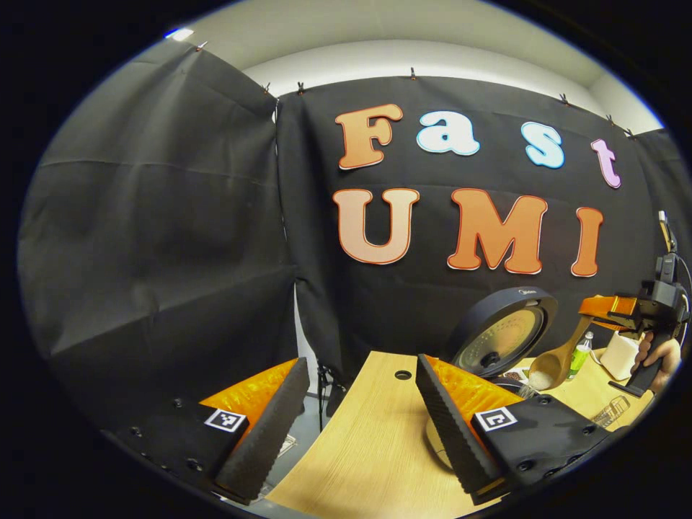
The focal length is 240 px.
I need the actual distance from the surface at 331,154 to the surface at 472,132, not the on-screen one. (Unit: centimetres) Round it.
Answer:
My estimate is 58 centimeters.
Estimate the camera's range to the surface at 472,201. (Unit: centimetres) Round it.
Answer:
Around 69 centimeters.
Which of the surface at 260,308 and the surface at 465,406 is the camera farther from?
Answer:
I'd go with the surface at 260,308.
